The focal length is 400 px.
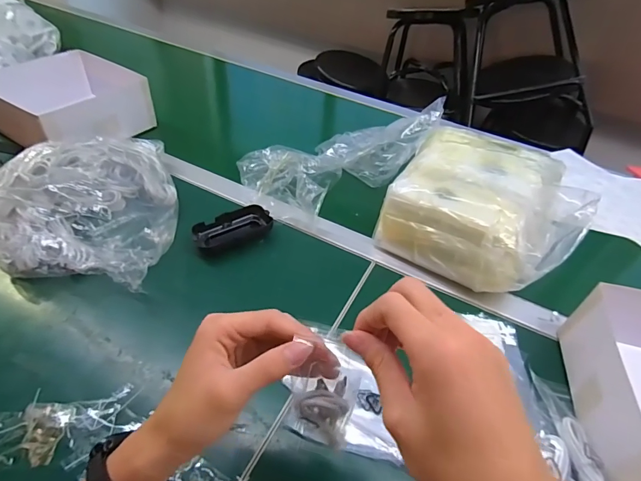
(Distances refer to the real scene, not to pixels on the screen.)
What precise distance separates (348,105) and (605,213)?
1605 mm

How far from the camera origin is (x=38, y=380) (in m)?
0.405

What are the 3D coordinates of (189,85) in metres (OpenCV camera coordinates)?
(-0.761, -0.897, 2.298)

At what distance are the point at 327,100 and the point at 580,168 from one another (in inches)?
61.00

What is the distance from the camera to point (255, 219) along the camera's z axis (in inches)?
23.42

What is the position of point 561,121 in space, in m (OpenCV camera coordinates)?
(0.864, -0.426, 1.422)

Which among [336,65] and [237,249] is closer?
[237,249]

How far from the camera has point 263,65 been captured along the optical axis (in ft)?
7.798

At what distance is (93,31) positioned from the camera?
180.1 centimetres

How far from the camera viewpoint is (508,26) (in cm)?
139.0

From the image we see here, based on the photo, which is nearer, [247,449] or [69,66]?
[247,449]

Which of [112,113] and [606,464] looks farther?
[112,113]

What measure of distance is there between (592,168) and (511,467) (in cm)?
81.1

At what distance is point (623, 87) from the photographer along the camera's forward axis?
60.88 inches

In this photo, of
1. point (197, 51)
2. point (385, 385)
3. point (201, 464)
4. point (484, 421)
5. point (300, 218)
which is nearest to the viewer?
point (484, 421)

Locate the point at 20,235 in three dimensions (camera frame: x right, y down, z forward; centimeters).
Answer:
(-36.7, -0.6, 48.6)

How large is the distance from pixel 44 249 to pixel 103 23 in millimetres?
1797

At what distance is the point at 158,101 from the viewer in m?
2.301

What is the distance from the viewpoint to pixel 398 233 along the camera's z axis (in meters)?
0.542

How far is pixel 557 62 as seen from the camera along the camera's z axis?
140.5 cm

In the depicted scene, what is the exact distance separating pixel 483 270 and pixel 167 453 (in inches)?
15.40

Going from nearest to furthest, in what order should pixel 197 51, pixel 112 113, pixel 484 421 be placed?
pixel 484 421
pixel 112 113
pixel 197 51

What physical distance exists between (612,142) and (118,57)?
229.4cm
